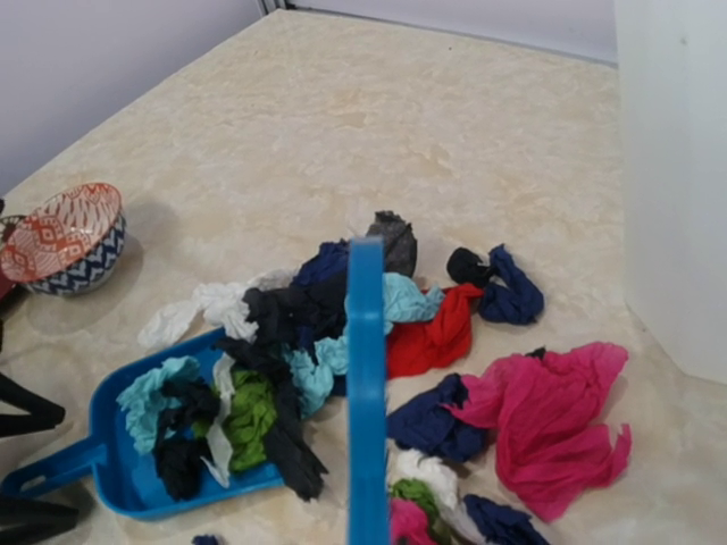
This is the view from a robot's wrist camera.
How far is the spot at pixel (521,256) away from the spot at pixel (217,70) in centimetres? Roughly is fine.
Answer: About 51 centimetres
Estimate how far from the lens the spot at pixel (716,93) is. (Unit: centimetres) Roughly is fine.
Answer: About 18 centimetres
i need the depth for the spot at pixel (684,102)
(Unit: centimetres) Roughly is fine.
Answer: About 20 centimetres
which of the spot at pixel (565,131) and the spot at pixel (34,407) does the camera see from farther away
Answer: The spot at pixel (565,131)
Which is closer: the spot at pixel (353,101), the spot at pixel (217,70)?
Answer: The spot at pixel (353,101)
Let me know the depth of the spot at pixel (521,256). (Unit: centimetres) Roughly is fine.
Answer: About 40 centimetres
